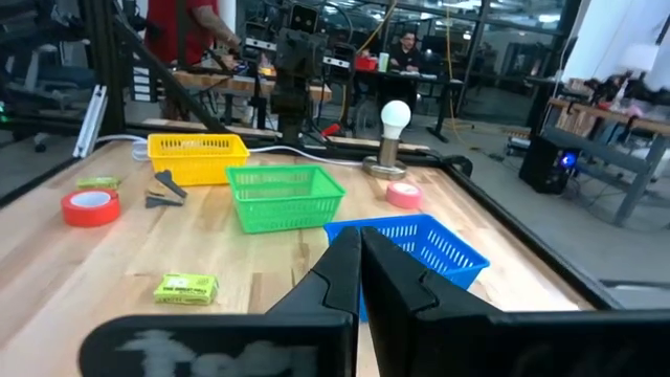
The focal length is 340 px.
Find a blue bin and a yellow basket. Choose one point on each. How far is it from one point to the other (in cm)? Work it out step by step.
Blue bin: pixel (415, 230), depth ≈ 44.7 cm
Yellow basket: pixel (196, 156), depth ≈ 53.5 cm
Difference across the image ≈ 33.9 cm
Depth difference = 53.5 − 44.7 = 8.8 cm
Distance = √(difference across the image² + depth difference²) = √(33.9² + 8.8²) = 35.0 cm
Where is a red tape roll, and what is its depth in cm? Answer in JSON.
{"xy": [91, 205], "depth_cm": 43.4}
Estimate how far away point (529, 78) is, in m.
4.24
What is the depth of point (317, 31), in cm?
57.5
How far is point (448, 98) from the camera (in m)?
4.30
